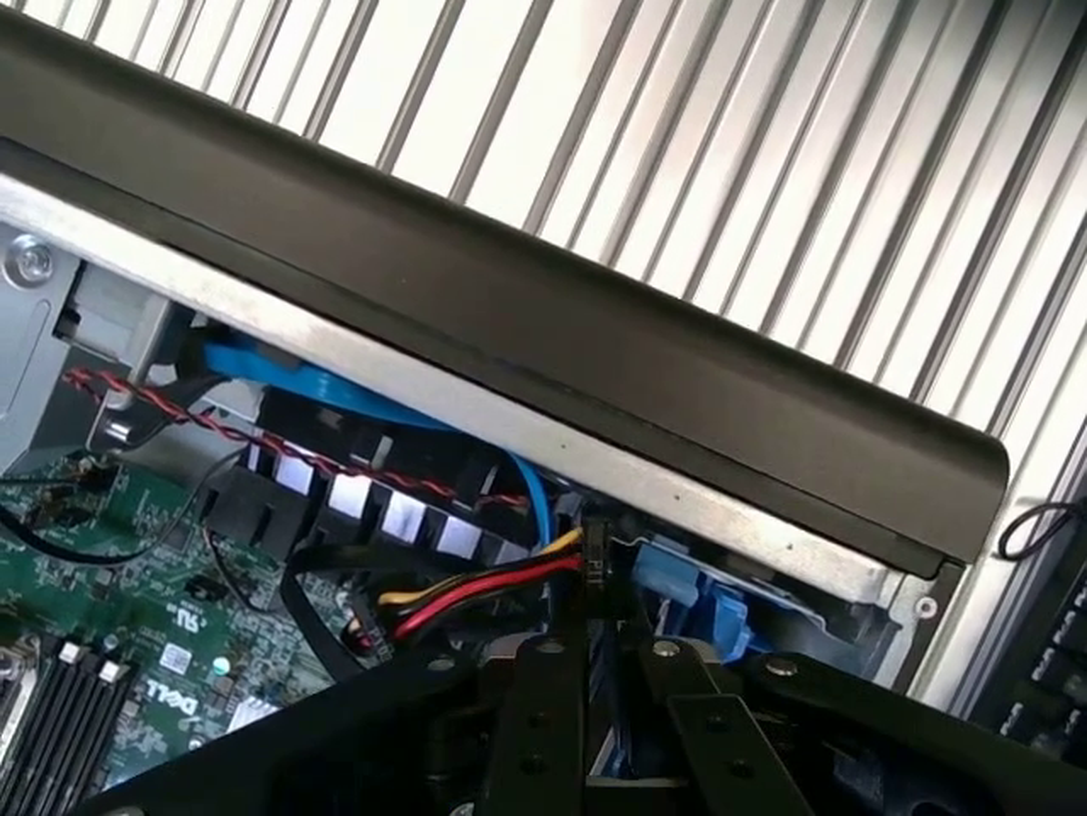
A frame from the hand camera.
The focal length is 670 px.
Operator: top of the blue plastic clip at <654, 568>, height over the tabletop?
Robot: 168mm
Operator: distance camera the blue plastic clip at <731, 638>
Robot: 180mm
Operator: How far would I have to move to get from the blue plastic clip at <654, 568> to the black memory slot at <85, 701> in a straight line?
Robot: 303mm
